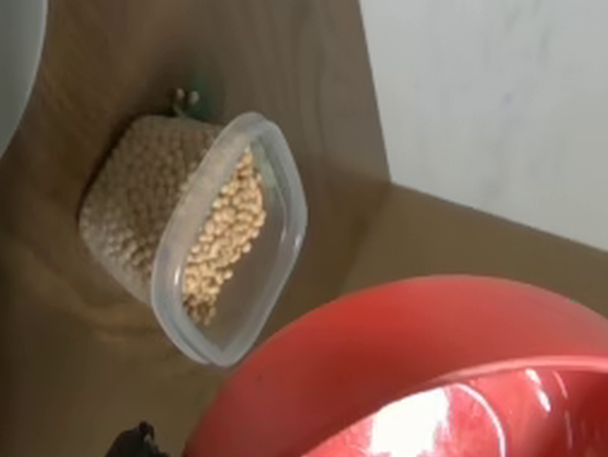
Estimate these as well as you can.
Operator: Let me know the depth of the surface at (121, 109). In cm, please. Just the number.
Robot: 40.2
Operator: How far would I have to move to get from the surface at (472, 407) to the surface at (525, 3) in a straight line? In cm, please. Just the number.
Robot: 54.4
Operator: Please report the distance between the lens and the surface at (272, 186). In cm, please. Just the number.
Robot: 47.1
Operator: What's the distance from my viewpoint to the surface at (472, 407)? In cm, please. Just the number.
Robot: 10.6
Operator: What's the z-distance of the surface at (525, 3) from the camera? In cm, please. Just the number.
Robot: 59.6
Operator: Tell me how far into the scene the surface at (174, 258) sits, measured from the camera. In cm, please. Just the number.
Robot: 35.9
